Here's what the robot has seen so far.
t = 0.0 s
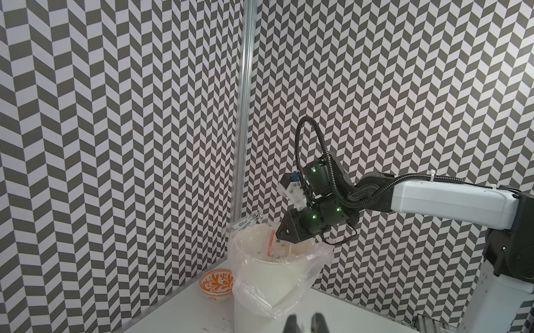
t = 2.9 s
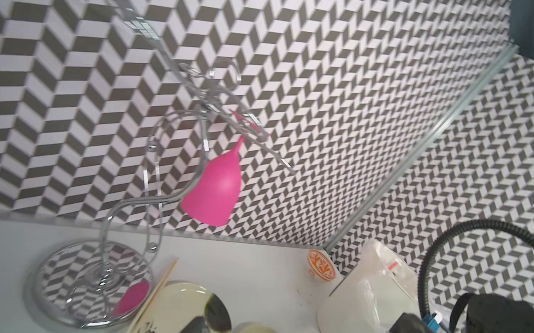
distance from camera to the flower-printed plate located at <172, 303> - 16.7 inches
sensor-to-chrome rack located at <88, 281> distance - 14.7 inches
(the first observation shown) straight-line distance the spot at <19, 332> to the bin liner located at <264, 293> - 16.6 inches
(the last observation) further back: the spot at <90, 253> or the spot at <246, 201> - The spot at <246, 201>
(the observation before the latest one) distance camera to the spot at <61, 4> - 16.9 inches
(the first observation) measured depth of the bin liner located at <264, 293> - 18.5 inches
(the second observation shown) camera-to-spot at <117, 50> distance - 13.9 inches
